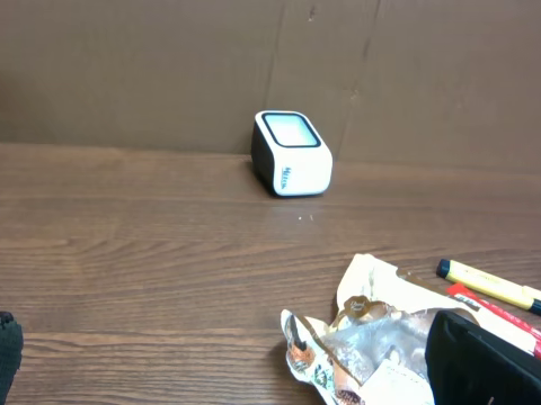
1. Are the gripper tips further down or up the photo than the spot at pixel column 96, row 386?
Up
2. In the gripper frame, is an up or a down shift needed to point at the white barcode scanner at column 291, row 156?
Down
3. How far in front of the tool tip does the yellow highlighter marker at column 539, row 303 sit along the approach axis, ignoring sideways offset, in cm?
20.4 cm
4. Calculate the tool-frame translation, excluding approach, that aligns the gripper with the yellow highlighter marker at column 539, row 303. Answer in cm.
Right by 31.3 cm, down by 17.0 cm
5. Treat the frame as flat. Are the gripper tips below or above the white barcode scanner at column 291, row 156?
Below
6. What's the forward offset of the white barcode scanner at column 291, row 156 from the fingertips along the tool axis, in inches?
15.5 in
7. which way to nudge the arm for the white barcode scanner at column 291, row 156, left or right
Right
